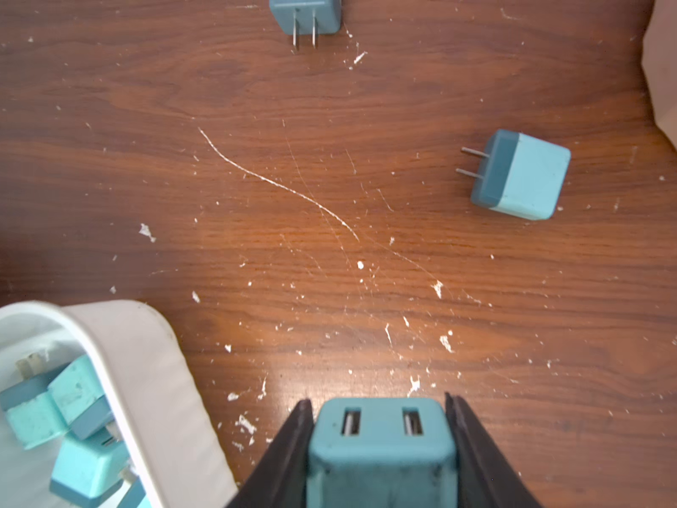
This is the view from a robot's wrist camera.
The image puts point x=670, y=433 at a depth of 16.9 centimeters.
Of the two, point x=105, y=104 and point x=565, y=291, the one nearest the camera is point x=565, y=291.
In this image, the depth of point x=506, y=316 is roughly 18.8 centimeters.
